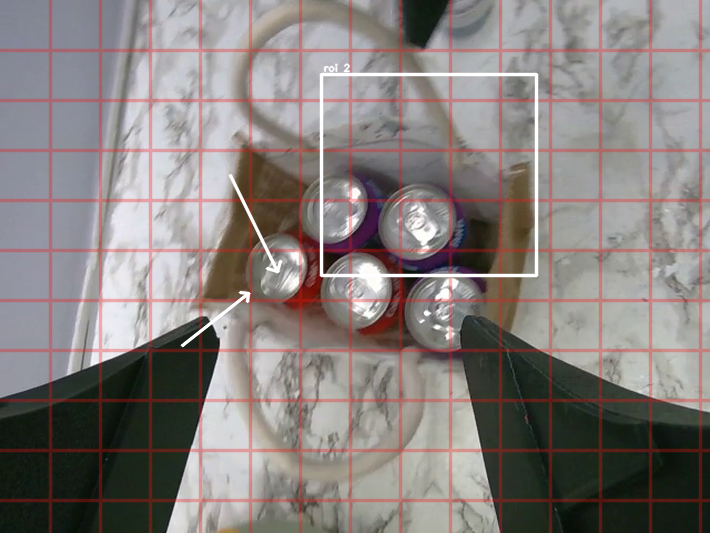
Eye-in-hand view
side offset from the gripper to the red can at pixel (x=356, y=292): Right: 0.006 m.
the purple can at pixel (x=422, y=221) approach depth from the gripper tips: 0.142 m.
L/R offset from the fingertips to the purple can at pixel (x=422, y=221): Right: 0.053 m.
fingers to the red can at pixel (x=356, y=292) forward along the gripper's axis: 0.111 m.
